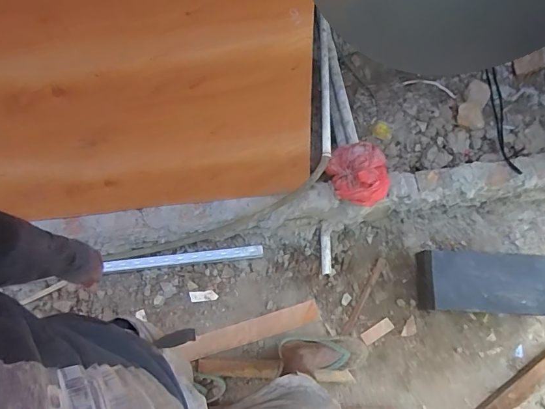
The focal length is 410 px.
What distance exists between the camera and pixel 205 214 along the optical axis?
128.5cm

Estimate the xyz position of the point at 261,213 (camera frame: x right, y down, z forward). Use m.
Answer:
(-0.034, 0.027, 1.246)

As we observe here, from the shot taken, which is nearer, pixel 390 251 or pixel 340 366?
pixel 340 366

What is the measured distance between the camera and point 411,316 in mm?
1465

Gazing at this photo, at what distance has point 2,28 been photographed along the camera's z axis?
0.813 metres

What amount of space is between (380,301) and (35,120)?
1.210m

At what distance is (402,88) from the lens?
147.5cm

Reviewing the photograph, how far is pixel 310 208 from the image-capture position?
1.285 metres

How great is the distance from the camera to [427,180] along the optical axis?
1.332 m

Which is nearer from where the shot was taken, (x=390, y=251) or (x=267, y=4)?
(x=267, y=4)

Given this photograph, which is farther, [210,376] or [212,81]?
[210,376]

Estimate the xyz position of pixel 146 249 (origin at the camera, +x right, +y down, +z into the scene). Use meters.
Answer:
(-0.434, 0.156, 1.405)

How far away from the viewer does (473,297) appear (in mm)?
1342

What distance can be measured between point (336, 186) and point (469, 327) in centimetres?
72.7

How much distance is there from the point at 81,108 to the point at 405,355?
1278 mm

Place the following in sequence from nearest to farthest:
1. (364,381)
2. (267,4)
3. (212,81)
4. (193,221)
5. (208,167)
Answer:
(267,4), (212,81), (208,167), (193,221), (364,381)

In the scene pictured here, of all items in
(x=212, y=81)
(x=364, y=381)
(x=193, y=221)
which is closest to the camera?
(x=212, y=81)

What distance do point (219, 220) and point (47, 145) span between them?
51.7 centimetres

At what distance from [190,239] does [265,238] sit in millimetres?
272

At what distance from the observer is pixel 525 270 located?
1.377 metres

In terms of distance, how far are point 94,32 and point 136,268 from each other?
2.710ft

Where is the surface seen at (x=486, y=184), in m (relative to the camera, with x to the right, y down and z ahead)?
(0.691, -0.064, 1.333)

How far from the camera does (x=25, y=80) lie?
2.955 feet
